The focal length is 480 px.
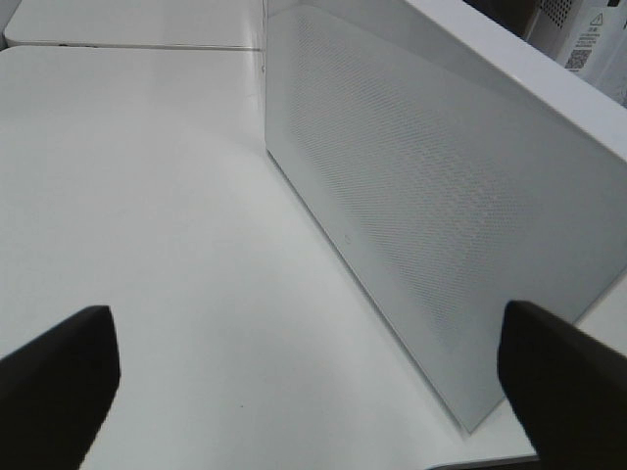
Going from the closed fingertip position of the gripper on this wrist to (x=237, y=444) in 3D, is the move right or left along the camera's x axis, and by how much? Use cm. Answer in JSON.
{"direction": "left", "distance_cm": 5.3}

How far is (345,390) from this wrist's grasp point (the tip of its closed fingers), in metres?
0.278

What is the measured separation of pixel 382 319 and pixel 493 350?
0.436 ft

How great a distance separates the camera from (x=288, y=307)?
1.383ft

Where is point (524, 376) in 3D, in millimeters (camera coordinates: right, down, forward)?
(48, 37, 110)

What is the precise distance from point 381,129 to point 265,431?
9.09 inches

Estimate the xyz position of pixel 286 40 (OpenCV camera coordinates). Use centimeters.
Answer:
(-2.1, -14.8, 41.4)

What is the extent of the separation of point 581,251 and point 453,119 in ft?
0.304

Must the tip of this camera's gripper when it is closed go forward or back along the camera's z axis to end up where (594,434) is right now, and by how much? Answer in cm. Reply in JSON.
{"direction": "back", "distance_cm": 3.4}

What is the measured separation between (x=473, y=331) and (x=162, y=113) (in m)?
0.444

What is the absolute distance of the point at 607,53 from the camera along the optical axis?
482 mm

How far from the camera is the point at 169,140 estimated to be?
0.555 m

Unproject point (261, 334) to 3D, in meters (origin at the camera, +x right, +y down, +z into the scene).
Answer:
(-0.042, 0.101, 0.403)

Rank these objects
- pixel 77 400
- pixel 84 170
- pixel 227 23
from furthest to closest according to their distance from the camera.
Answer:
pixel 227 23
pixel 84 170
pixel 77 400

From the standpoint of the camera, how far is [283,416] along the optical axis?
360 millimetres

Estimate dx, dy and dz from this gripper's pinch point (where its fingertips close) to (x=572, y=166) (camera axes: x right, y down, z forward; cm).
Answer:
(11.2, -5.2, 8.9)

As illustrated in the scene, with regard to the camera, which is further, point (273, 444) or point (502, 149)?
point (273, 444)

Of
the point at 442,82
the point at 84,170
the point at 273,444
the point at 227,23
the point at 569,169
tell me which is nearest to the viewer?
the point at 569,169

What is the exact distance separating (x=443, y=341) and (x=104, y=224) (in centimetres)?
32.8

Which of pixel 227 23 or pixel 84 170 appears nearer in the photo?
pixel 84 170

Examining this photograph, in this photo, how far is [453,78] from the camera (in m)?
0.255

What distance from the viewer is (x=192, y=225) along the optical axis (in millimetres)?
475

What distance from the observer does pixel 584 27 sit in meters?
0.463

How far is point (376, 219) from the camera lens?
14.68 inches

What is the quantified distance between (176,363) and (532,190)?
0.289 m

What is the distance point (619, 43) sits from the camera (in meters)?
0.474

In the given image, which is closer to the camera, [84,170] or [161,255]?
[161,255]
